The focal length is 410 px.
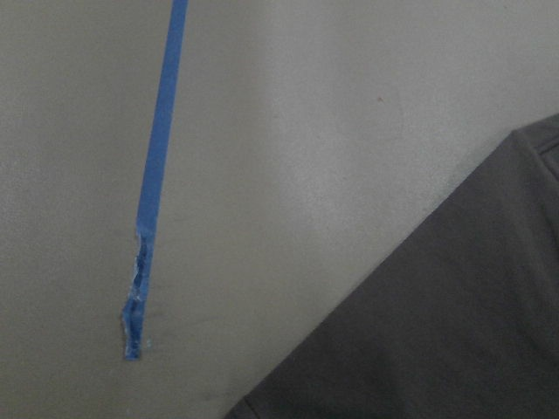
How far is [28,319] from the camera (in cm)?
17.4

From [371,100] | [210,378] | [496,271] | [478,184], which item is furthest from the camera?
[371,100]

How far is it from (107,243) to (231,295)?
0.209 feet

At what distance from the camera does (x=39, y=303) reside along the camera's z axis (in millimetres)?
177

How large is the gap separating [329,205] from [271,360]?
0.078 metres

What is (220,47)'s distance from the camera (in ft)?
0.806

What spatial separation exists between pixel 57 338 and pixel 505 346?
19.1 cm

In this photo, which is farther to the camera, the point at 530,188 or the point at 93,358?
the point at 530,188

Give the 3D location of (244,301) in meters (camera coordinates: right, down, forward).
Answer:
(-0.015, 0.040, 0.180)

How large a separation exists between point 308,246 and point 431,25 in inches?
6.81

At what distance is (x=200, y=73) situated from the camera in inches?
9.29

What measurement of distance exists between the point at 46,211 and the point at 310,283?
0.131 metres

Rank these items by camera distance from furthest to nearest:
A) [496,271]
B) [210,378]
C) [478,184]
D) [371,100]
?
[371,100] → [478,184] → [496,271] → [210,378]

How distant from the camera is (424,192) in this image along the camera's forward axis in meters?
0.207

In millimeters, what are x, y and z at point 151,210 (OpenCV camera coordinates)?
(-62, -1, 197)

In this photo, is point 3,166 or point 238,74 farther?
point 238,74

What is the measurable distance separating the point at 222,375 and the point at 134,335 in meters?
0.041

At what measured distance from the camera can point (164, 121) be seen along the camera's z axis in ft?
0.722

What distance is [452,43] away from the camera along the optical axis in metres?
0.253

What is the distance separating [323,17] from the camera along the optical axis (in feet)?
0.851

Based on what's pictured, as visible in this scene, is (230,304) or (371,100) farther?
(371,100)

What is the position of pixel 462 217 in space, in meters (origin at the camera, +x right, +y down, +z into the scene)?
(0.090, 0.003, 0.201)

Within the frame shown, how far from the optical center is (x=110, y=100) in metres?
0.225
